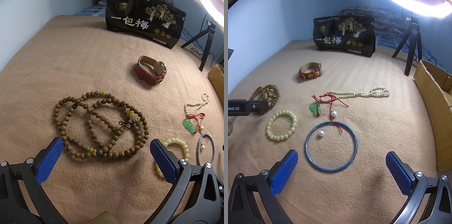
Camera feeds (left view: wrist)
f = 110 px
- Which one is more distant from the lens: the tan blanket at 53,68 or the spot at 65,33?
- the spot at 65,33
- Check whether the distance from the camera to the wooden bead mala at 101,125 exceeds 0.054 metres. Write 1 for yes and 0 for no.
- 1
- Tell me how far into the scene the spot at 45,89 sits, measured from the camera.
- 0.138 metres
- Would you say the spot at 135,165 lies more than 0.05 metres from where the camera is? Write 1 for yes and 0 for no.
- 1
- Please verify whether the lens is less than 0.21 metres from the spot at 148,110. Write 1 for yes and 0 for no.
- 1
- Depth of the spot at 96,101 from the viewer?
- 0.141 metres
